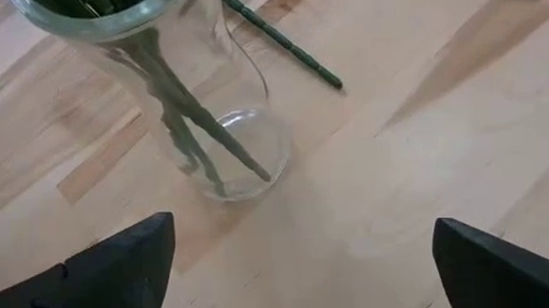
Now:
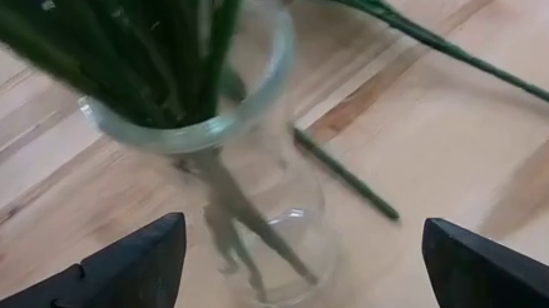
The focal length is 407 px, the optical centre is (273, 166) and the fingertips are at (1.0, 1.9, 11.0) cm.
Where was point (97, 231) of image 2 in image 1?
[62, 118]
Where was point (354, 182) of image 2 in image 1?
[302, 56]
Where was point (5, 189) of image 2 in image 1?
out of view
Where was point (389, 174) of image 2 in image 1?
[334, 48]
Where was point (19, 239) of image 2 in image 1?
out of view
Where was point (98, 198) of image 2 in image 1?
[58, 89]
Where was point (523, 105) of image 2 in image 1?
out of view
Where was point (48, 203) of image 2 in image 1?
[10, 96]
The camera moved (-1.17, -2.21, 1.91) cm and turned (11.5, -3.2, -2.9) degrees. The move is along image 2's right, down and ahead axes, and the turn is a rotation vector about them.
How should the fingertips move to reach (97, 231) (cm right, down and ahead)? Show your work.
Match in image 1: (62, 118)
Lens distortion: small
Without the rotation = (62, 118) rotated by (-11.5, 3.2, 2.9) degrees = (92, 190)
Disparity in y = 190 − 231 = -41 px
Pixels from centre = 190 − 166 = 24 px
Depth = (focal length × move down − pixels from centre × move ahead) / disparity = (407 × (-2.21) − 24 × 1.91) / (-41) = (-899.47 − 45.84) / (-41) = -945.31 / (-41) = 23.1 cm
Right of the camera = (x − centre x) × depth / focal length = (97 − 273) × 23.1 / 407 = -10.0 cm
Down from the camera = (y − centre y) × depth / focal length = (231 − 166) × 23.1 / 407 = 3.7 cm
Offset = (right, down, depth) − fingertips = (-10.0, 3.7, 23.1) − (1.0, 1.9, 11.0) = (-11.0, 1.8, 12.1) cm
Is that point where the fingertips would close? no
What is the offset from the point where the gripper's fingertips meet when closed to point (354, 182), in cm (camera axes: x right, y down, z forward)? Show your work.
Match in image 1: (302, 56)
Lens distortion: small
Without the rotation = (302, 56) rotated by (-11.5, 3.2, 2.9) degrees = (327, 142)
Disparity in y = 142 − 182 = -40 px
Pixels from centre = 142 − 166 = -24 px
Depth = (focal length × move down − pixels from centre × move ahead) / disparity = (407 × (-2.21) − (-24) × 1.91) / (-40) = (-899.47 − (-45.84)) / (-40) = -853.63 / (-40) = 21.3 cm
Right of the camera = (x − centre x) × depth / focal length = (354 − 273) × 21.3 / 407 = 4.2 cm
Down from the camera = (y − centre y) × depth / focal length = (182 − 166) × 21.3 / 407 = 0.8 cm
Offset = (right, down, depth) − fingertips = (4.2, 0.8, 21.3) − (1.0, 1.9, 11.0) = (3.2, -1.1, 10.3) cm
Is that point where the fingertips would close? no
